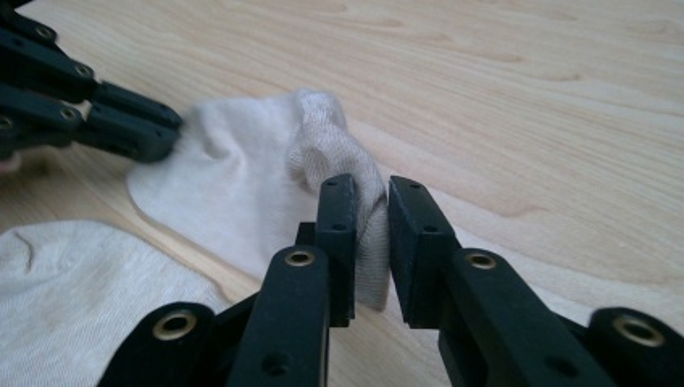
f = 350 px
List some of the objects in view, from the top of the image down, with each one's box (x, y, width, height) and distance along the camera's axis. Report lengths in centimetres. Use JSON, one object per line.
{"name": "white fabric", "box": [127, 90, 262, 220], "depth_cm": 17.4}
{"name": "white fabric", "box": [0, 221, 229, 164], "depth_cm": 15.0}

